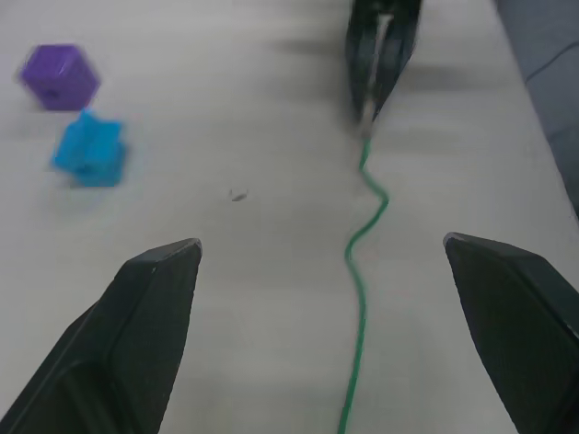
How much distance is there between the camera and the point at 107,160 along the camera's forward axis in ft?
0.634

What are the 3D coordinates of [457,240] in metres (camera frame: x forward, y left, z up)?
(0.094, -0.044, -0.006)

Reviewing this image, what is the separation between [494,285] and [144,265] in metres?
0.074

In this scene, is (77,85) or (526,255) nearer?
(526,255)

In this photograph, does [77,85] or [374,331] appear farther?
[77,85]

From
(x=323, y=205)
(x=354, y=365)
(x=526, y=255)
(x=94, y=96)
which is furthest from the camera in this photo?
(x=94, y=96)

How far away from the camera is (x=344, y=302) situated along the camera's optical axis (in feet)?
0.495

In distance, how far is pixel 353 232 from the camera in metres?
0.171

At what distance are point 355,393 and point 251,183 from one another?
0.112 metres

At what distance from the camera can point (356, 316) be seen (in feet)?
0.481

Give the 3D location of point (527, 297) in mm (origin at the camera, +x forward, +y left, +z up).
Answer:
(66, -44, -15)

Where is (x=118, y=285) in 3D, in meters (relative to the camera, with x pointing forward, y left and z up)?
(0.068, 0.032, -0.013)

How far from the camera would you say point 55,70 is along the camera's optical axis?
216mm

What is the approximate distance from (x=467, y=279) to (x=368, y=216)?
0.087 m

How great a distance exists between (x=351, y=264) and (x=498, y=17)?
0.223 metres

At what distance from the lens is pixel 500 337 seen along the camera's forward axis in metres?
0.074

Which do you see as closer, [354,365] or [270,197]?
[354,365]

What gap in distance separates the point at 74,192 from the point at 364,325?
0.554 ft

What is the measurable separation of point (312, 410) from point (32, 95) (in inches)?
9.80

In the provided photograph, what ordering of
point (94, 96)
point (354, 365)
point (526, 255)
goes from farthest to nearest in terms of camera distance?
point (94, 96)
point (354, 365)
point (526, 255)

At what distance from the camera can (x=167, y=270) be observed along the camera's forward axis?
0.255ft

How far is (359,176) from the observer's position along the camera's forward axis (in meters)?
0.188

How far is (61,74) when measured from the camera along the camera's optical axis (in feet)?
0.712
